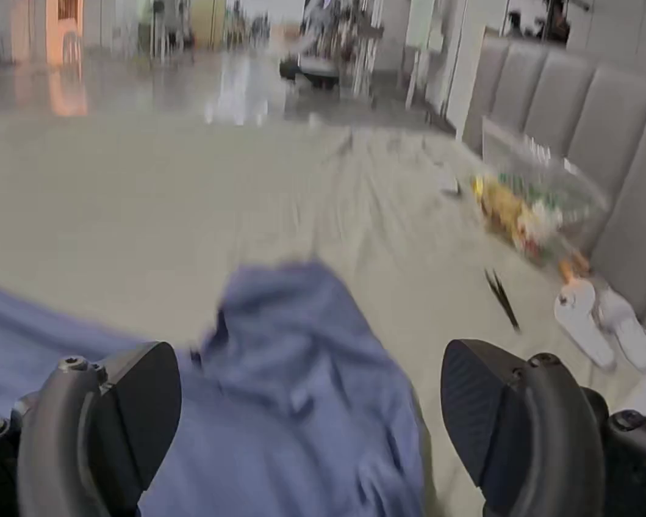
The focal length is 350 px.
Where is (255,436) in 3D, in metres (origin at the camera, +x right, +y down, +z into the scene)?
(-0.055, 0.154, 0.271)

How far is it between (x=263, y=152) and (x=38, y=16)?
7.91 meters

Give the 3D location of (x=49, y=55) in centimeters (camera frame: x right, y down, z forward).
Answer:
(-565.6, -382.8, 469.4)

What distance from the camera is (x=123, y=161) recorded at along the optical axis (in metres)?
0.63

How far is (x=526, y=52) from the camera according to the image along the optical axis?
0.64m

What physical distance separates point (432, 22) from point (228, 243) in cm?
373.6

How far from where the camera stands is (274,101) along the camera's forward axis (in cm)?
312.5

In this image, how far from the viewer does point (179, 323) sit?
35.0 centimetres

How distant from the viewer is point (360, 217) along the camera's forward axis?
57.3 centimetres

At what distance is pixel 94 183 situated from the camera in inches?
21.49

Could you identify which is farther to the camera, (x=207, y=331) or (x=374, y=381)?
(x=207, y=331)

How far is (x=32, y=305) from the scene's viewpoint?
0.31 metres

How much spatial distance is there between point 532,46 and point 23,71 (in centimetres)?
729.2

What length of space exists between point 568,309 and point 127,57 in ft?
23.15

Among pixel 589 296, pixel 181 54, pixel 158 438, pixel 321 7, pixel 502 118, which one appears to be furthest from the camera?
pixel 181 54

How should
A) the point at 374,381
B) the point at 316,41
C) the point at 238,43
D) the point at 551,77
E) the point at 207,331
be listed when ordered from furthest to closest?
1. the point at 238,43
2. the point at 316,41
3. the point at 551,77
4. the point at 207,331
5. the point at 374,381

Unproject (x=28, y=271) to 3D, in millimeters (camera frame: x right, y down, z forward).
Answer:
(-382, 38, 348)

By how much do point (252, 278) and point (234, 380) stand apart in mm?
135

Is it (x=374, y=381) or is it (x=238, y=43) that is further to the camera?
(x=238, y=43)

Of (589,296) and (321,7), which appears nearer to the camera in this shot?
(589,296)

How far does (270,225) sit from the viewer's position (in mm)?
520

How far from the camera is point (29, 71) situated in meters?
3.95

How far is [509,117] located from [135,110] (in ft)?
10.24
